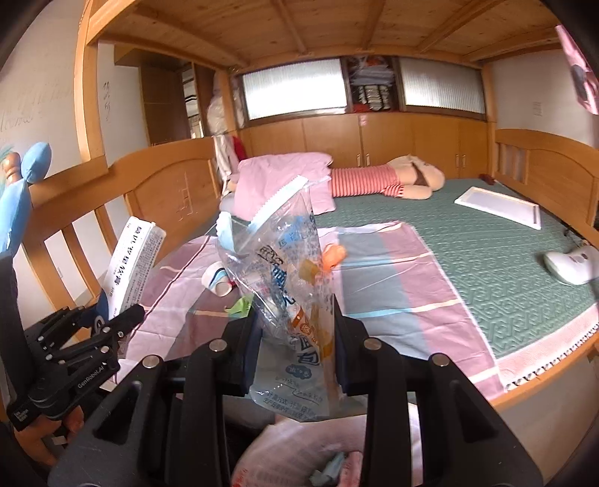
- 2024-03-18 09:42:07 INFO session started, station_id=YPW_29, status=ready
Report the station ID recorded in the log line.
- The station ID is YPW_29.
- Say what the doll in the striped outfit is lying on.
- the bed
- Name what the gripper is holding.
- a clear plastic bag with printing
- What's the depth to the plastic wrapper located at <288, 296>? Use cm.
- The plastic wrapper located at <288, 296> lies at roughly 9.8 cm from the camera.
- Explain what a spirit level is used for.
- A spirit level is used to check whether a surface is horizontal or vertical.
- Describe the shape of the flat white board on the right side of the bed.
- rectangular
